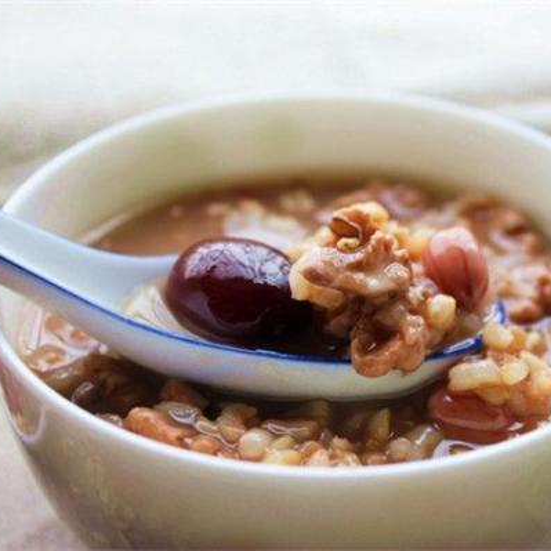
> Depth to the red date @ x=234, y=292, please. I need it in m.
Approximately 0.366 meters.
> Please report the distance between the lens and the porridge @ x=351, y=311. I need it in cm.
Close to 36.0 centimeters.
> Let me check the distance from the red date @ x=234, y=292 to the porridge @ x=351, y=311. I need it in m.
The distance is about 0.021 meters.
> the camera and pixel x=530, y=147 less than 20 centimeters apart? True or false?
False
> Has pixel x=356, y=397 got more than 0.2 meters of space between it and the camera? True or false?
True
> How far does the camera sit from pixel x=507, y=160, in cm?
42.8 centimeters from the camera.
